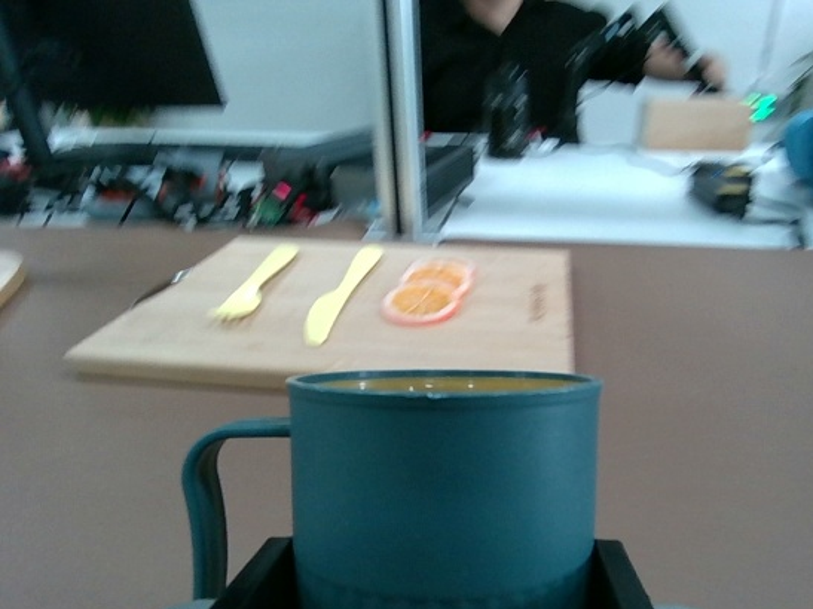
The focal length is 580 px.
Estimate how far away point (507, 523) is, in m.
0.12
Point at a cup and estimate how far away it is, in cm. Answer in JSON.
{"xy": [443, 483], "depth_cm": 11.2}
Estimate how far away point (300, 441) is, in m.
0.12
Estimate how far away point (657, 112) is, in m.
1.04
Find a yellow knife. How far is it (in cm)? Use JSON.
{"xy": [329, 305], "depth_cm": 42.7}
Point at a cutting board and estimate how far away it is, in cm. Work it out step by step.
Location: (513, 320)
Endpoints: (129, 308), (571, 321)
Size in the image = √((571 - 129)² + (321 - 308)²) = 442 px
Real size ≈ 33.2 cm
Depth = focal length × real size / size in the image = 580 × 33.2 / 442 = 43.6 cm
